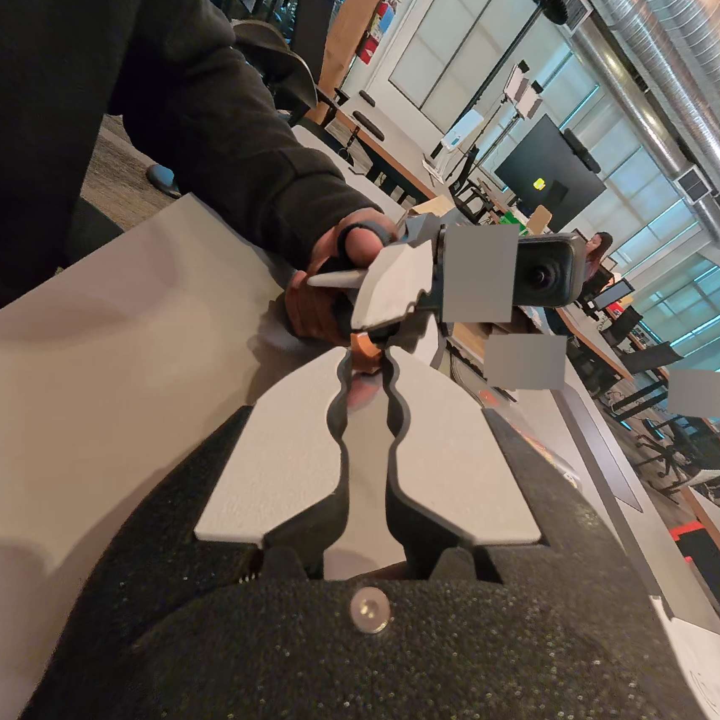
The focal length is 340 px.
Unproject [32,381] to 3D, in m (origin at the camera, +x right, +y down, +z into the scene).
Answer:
(-0.139, 0.010, 0.149)

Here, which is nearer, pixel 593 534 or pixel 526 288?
pixel 593 534

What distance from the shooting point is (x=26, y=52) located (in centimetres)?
16.0

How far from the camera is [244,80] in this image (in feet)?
1.018

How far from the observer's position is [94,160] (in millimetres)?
1480

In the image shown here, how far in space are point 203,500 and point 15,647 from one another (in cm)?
9.8

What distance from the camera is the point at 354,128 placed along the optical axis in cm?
159.9

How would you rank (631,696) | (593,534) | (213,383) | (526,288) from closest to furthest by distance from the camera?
(631,696), (593,534), (213,383), (526,288)

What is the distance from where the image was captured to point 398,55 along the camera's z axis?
5.104 meters

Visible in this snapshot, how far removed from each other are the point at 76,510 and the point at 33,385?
59mm

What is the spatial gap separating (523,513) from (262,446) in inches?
2.33

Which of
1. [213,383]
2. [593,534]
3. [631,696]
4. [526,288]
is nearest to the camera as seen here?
[631,696]

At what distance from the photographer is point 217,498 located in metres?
0.068

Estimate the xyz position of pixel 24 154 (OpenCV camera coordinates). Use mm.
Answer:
(-169, -103, 182)

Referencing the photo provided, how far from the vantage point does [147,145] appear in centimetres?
32.7

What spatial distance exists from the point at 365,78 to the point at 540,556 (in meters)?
6.573

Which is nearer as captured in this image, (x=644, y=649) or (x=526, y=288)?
(x=644, y=649)

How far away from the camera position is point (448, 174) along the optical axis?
15.962ft

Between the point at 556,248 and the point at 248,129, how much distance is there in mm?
269

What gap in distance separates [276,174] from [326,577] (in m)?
0.307

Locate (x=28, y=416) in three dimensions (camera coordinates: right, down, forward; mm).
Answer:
(-133, 24, 140)

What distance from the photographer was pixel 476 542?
61 millimetres
